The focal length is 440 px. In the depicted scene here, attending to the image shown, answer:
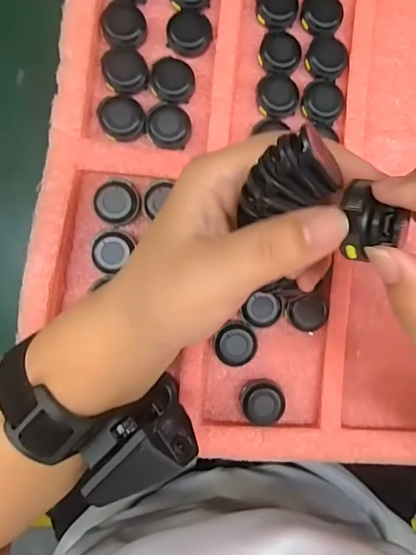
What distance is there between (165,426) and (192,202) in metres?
0.123

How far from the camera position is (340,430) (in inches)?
11.98

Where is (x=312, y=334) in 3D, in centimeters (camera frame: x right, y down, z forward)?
(7.6, 3.9, 31.2)

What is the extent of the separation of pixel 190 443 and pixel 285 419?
101mm

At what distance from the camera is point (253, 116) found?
0.304 meters

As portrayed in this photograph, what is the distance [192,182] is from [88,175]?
15.2 cm

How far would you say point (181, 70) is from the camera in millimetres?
294

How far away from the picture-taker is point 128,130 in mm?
296

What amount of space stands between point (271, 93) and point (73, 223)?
0.527 feet

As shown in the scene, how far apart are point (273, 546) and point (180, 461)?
9.8 cm

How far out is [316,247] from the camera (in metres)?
0.145

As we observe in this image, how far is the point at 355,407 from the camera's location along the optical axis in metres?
0.315

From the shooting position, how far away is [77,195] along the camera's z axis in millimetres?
308

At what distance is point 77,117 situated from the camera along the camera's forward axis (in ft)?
0.958

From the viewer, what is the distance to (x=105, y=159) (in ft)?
0.971

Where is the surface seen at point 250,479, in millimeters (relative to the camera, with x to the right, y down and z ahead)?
(39, 164, 380)

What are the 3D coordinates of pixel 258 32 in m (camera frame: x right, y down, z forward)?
(0.037, -0.176, 0.300)
